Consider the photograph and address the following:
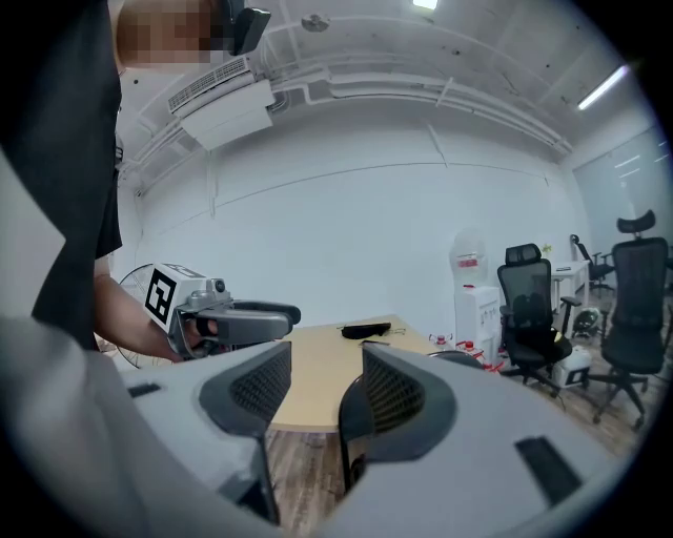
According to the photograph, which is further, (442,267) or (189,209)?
(189,209)

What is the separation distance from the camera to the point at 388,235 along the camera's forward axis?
136.1cm

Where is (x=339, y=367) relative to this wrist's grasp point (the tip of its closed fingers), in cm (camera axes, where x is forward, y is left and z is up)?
(56.7, -6.1, -41.5)

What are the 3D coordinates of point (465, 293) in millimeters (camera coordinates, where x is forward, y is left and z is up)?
(1113, -1189, -225)

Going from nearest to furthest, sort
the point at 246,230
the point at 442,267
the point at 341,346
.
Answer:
the point at 341,346 < the point at 442,267 < the point at 246,230

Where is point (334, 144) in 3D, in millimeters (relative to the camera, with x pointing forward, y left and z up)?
(1438, -79, 1308)

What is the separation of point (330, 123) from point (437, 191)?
1.405 m

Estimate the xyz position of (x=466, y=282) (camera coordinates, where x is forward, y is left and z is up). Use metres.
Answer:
(1.132, -1.216, -0.127)

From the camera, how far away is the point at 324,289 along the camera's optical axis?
1406 millimetres

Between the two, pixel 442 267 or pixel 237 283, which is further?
pixel 237 283

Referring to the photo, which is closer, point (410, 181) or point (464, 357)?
point (464, 357)

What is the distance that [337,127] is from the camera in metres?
1.448

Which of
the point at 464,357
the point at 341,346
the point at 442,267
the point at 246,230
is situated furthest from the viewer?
the point at 246,230

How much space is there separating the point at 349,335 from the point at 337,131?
2.011m

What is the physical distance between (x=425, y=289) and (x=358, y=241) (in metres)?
0.766

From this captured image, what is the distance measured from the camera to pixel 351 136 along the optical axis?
142.9cm

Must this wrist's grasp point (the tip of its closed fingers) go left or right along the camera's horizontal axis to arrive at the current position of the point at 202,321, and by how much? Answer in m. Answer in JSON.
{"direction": "left", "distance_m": 0.132}

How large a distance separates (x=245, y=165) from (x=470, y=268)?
2478 mm

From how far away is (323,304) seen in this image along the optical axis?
1406 millimetres

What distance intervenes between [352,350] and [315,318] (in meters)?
0.635

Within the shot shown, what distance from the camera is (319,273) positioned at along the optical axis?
1412mm

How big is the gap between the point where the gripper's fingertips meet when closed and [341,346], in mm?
913

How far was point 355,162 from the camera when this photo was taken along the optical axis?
1.409m

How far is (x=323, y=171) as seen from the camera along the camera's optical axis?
4.697 feet

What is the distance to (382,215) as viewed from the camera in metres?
1.371

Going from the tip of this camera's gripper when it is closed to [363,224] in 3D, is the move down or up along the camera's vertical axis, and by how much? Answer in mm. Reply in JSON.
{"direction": "up", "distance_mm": 444}

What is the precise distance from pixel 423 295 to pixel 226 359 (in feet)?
5.164
